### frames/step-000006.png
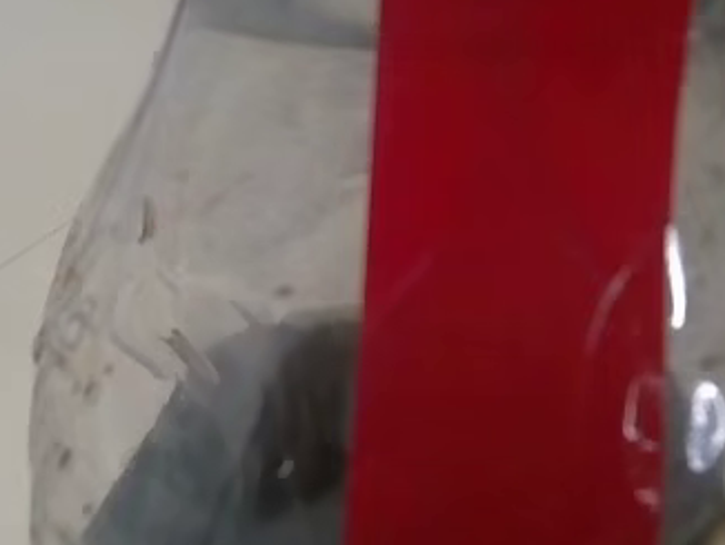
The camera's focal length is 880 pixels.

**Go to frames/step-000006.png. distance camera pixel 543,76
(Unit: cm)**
6.9

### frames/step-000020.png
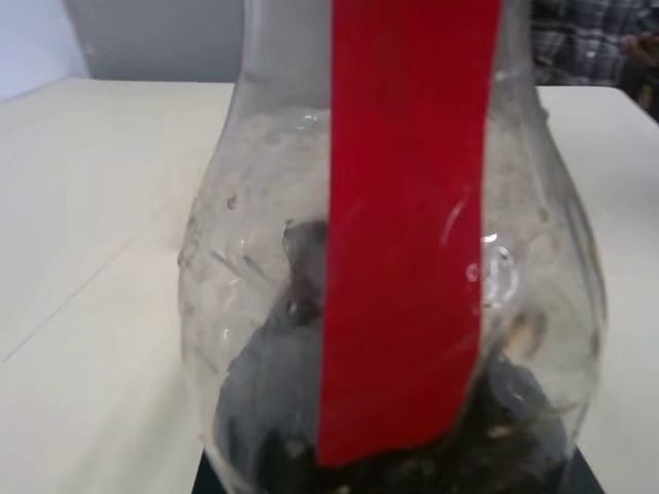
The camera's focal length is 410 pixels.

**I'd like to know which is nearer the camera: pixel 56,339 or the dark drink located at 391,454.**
dark drink located at 391,454

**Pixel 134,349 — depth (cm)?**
21.5

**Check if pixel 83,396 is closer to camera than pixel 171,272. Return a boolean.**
True

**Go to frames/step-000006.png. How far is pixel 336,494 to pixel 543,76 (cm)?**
3.5

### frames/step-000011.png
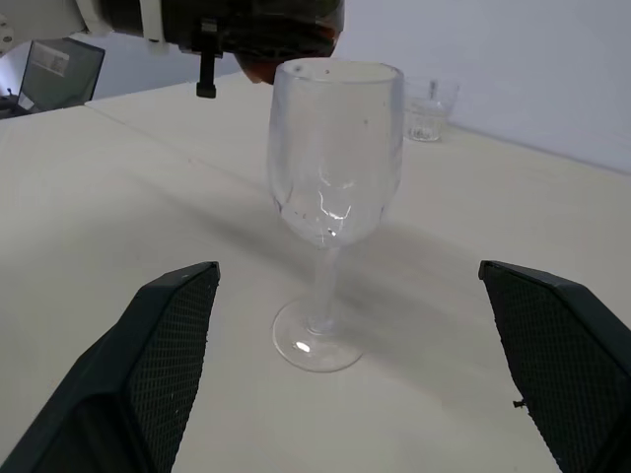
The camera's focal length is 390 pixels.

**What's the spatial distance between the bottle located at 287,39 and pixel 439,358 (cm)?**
21.7

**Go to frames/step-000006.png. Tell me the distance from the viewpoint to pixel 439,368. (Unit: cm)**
6.4

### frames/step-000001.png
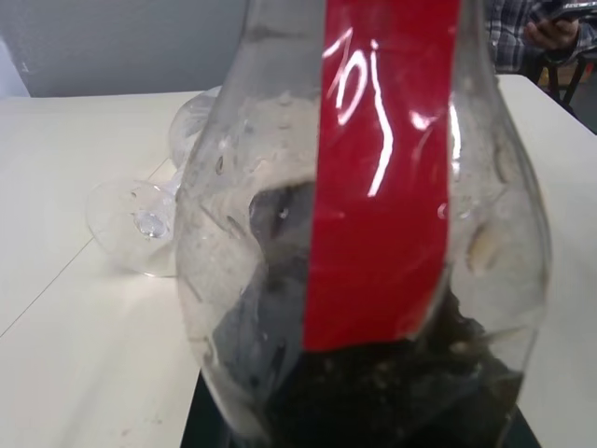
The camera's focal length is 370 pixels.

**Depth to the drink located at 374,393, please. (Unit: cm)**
5.8

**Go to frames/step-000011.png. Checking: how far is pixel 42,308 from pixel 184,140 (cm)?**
31.6

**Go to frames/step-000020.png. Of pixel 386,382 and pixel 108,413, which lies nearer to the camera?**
pixel 386,382

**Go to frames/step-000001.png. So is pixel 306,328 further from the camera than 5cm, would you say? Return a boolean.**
True

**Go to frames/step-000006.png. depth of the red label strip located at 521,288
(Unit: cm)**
6.5

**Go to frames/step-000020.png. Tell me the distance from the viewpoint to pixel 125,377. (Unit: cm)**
20.0

